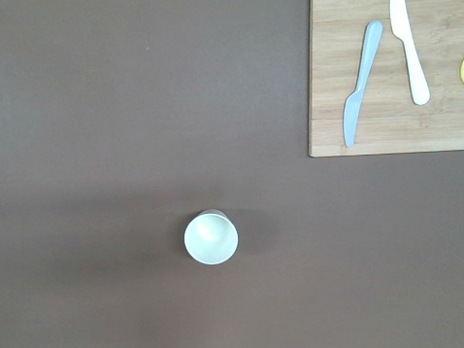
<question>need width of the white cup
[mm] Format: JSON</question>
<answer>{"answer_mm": 80}</answer>
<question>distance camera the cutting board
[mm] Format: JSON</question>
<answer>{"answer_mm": 555}</answer>
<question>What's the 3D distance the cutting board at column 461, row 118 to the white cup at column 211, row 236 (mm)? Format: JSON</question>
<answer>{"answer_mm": 415}</answer>
